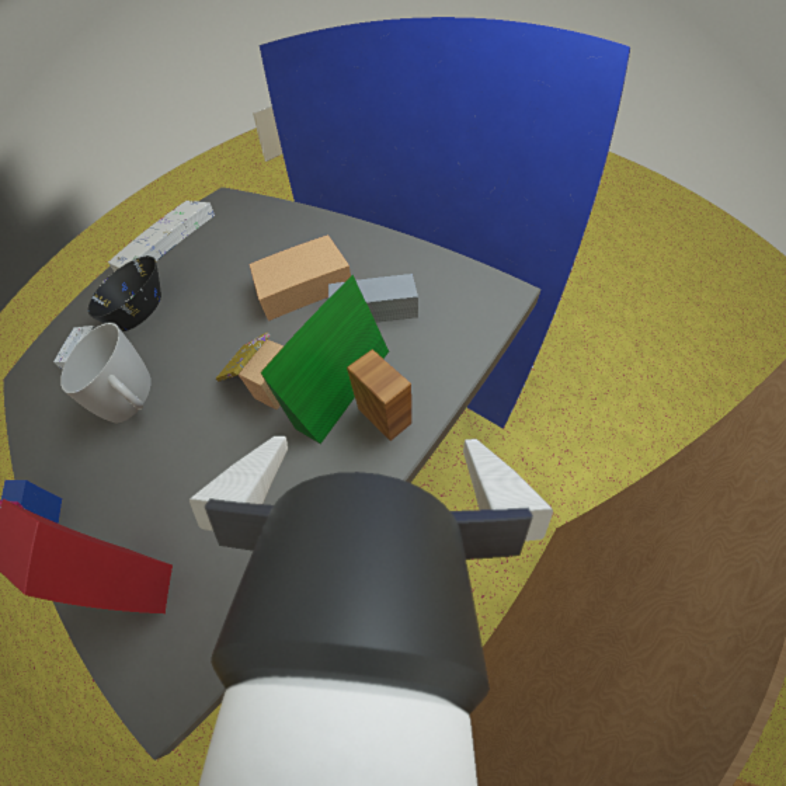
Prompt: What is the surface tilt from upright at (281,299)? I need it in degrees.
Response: 1

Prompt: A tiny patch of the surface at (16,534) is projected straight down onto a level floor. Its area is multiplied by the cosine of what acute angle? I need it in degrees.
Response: 0

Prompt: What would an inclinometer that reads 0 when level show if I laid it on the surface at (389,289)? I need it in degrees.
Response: 0

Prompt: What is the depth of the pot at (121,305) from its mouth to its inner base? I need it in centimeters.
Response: 5.1

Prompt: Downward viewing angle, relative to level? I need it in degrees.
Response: 58

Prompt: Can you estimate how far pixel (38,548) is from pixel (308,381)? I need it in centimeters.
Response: 24.0

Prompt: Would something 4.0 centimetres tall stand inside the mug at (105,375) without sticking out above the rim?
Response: Yep.

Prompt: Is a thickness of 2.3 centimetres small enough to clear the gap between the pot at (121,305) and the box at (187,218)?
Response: Yep.

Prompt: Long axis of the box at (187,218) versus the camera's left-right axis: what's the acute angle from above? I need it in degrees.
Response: 59

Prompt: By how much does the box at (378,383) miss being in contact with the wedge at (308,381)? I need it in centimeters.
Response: 1.0

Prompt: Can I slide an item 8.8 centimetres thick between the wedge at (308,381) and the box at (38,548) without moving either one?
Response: Yep.

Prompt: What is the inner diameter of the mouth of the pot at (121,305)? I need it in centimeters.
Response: 13.2

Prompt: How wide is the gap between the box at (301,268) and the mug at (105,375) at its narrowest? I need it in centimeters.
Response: 16.4

